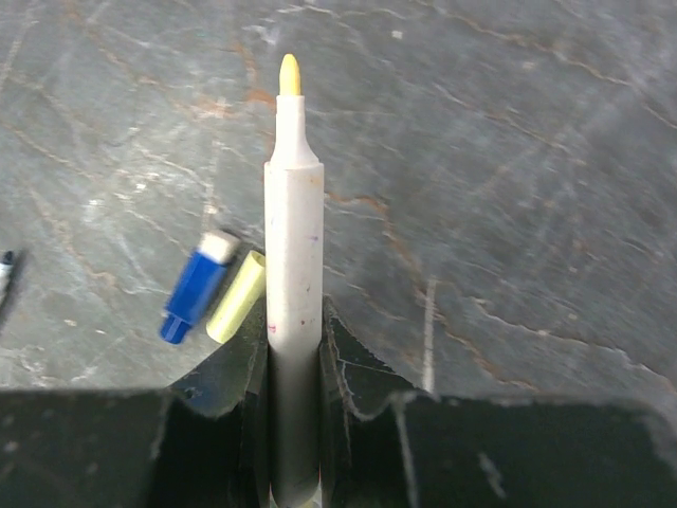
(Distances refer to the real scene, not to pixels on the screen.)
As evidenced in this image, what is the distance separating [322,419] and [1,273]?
13.0 centimetres

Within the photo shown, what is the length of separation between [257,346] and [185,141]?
3.17 inches

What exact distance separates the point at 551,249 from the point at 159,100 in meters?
0.133

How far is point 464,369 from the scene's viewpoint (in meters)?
0.154

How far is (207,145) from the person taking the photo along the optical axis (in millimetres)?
146

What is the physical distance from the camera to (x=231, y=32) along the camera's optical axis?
0.459ft

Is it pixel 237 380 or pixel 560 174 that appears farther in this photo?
pixel 560 174

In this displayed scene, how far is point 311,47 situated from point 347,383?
105 mm

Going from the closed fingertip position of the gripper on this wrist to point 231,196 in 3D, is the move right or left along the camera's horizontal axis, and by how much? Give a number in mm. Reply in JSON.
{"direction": "left", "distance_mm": 22}

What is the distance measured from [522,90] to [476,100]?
0.013m

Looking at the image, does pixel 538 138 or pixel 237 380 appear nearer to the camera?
pixel 237 380

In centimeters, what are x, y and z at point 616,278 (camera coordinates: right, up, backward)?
(8.5, -0.8, -14.7)

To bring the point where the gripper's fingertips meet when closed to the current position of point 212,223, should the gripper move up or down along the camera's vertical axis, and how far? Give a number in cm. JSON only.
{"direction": "up", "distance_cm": 2.7}

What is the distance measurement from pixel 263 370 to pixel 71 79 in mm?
123

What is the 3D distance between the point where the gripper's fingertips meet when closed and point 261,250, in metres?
0.022

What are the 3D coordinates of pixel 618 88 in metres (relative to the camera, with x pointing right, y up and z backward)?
(0.080, 0.048, -0.138)

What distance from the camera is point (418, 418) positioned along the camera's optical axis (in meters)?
0.034

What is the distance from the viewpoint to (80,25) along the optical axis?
0.465 ft

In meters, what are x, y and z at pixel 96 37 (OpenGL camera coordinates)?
(-0.079, 0.070, -0.142)

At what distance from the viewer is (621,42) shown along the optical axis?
136mm

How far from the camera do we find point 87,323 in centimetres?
15.8

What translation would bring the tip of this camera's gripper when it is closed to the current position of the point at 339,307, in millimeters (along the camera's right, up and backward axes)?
(14, -1, -4)

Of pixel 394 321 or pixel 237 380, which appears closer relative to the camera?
pixel 237 380

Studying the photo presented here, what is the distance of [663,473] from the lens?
33 millimetres

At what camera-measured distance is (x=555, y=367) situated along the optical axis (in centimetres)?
15.3
